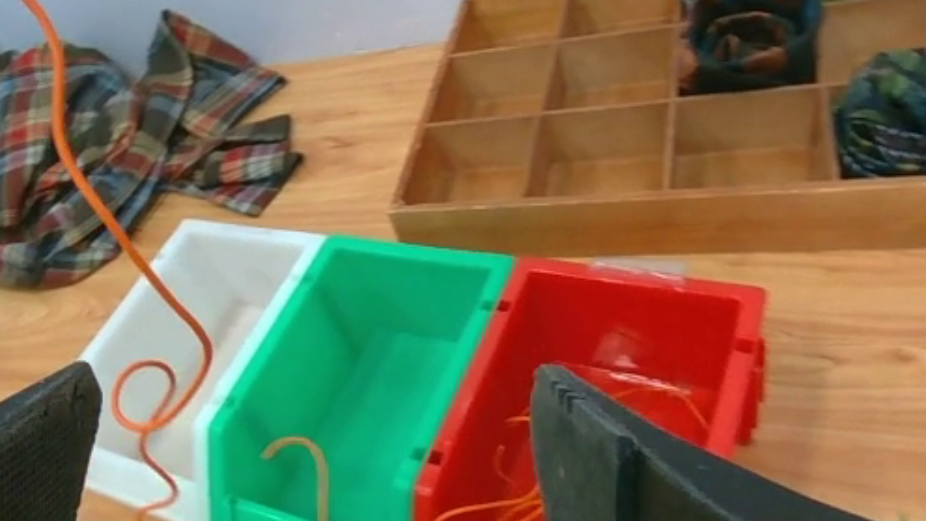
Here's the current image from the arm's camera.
(1) Is the red plastic bin located at [654, 333] still farther away than 8 cm along the line the tool tip is pointing?
Solution: yes
(2) left or right of the gripper, the red plastic bin located at [654, 333]?
Solution: right
